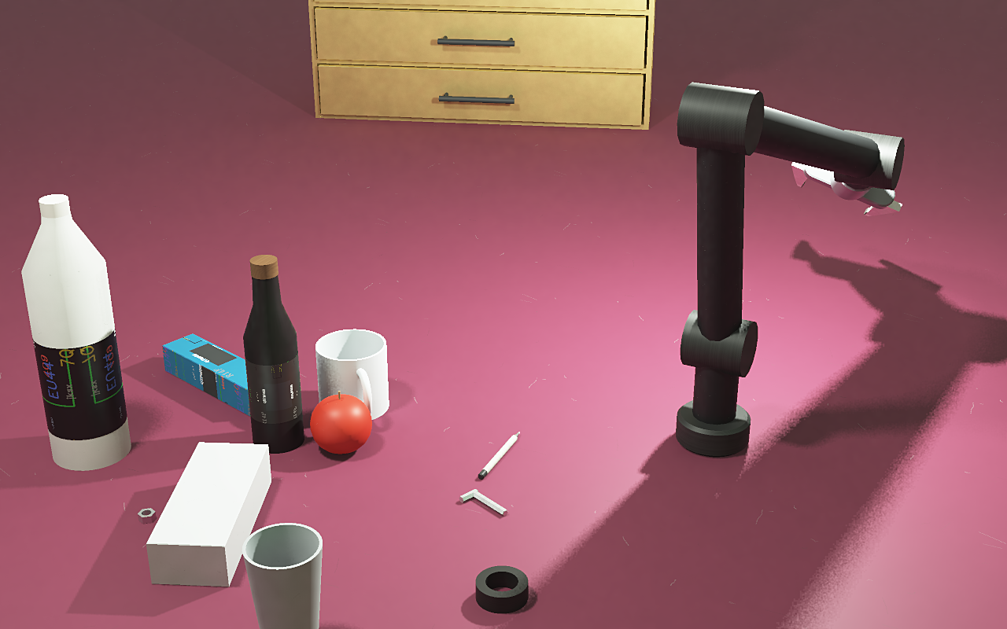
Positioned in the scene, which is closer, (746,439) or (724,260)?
(724,260)

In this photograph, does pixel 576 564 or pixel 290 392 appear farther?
pixel 290 392

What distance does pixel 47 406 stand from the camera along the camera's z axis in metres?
1.503

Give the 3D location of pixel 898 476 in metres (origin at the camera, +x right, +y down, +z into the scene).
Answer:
(0.444, 0.182, 1.511)

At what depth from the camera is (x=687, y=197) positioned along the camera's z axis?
2.319 m

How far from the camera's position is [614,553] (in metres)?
1.380

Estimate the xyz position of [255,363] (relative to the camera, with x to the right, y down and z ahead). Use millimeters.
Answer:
(-279, 55, 1510)

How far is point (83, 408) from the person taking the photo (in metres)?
1.491

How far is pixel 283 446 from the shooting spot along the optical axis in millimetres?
1555

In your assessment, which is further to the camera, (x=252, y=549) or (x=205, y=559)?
(x=205, y=559)

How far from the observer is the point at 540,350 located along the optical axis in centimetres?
179.5

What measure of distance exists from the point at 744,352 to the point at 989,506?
30.9 centimetres

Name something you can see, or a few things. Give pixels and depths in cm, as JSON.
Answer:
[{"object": "mug", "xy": [354, 373], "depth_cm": 159.1}, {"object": "box", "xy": [208, 369], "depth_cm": 166.6}]

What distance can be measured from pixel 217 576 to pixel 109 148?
1446mm

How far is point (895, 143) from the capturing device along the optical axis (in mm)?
1624

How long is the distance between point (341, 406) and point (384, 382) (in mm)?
109

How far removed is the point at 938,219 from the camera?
2.224m

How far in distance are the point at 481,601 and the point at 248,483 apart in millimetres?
287
